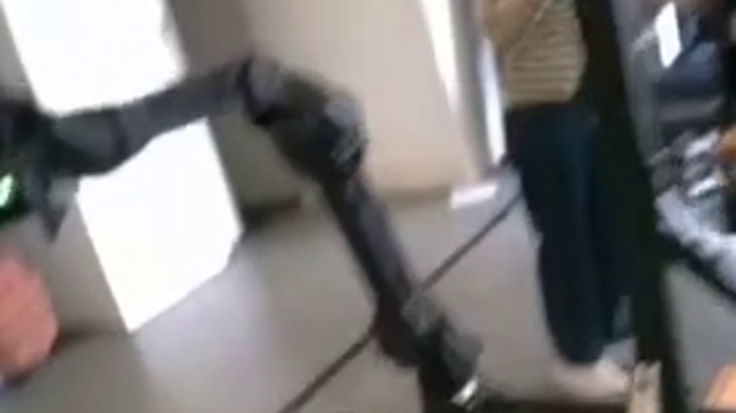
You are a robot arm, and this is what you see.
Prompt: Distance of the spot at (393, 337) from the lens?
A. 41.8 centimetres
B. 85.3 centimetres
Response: B.

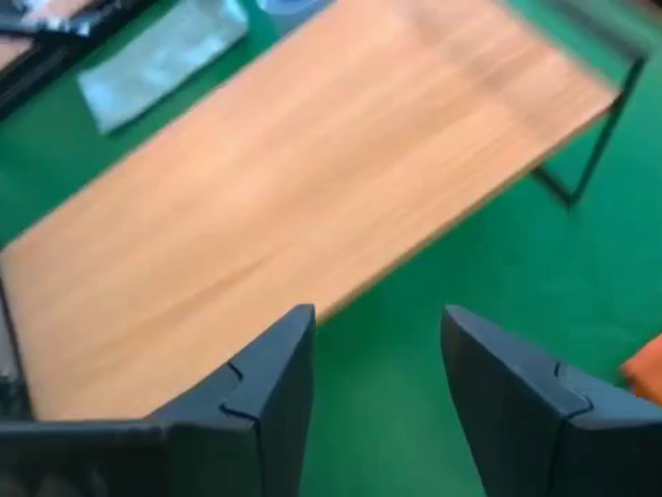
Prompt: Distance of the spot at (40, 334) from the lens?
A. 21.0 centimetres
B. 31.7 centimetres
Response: B.

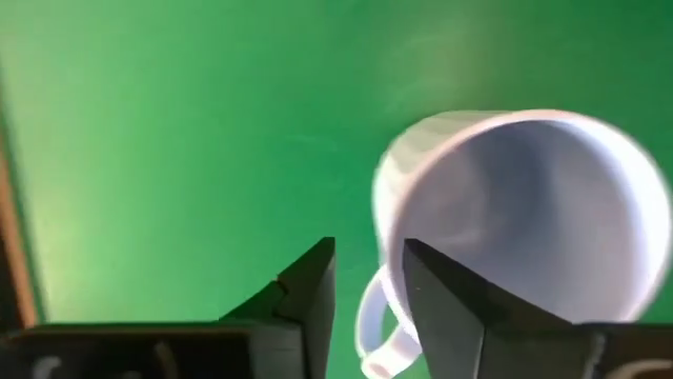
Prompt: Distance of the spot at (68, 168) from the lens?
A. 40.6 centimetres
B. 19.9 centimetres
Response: B.

